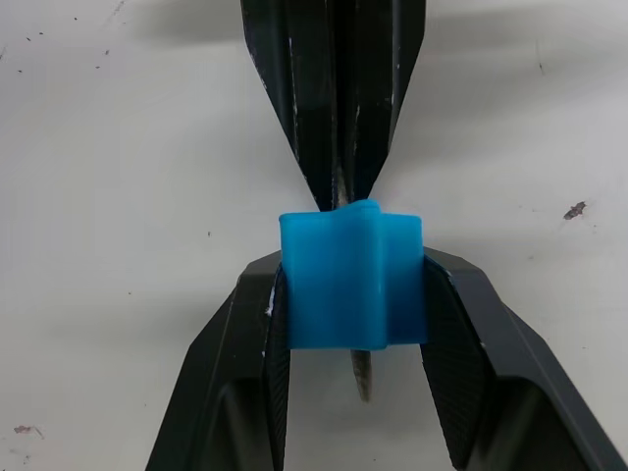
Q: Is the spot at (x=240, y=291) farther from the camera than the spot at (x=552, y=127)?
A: no
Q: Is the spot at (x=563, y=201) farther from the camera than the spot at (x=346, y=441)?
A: yes
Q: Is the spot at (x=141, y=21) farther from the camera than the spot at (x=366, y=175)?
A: yes
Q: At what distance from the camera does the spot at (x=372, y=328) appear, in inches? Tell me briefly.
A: Close to 3.0 in.
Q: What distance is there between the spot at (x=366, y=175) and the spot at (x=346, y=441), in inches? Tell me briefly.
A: About 2.2 in.
